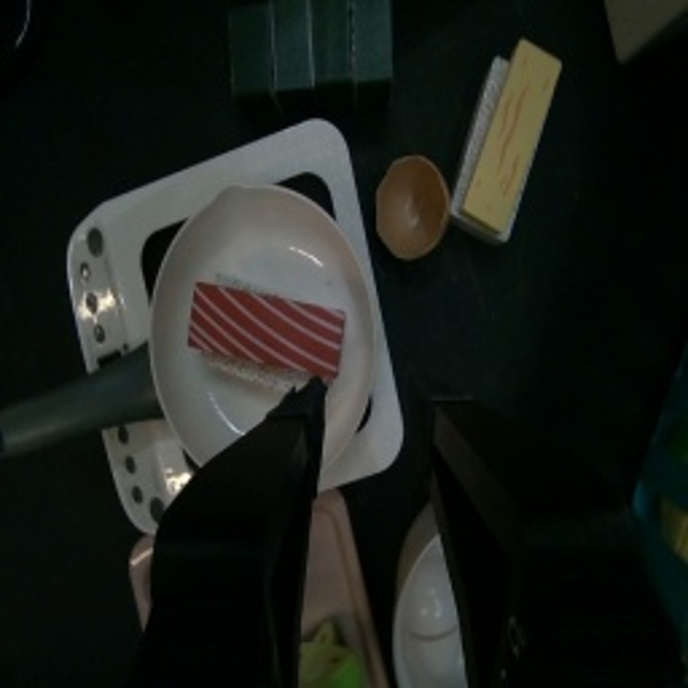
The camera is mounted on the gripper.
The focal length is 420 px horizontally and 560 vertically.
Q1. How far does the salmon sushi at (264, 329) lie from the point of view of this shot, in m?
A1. 0.203 m.

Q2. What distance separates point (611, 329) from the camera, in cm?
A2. Somewhere near 24.4 cm.

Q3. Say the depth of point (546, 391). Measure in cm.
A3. Depth: 24.7 cm.

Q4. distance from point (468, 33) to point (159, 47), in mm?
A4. approx 179 mm

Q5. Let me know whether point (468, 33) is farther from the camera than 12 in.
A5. No.

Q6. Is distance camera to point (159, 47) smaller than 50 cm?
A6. Yes.

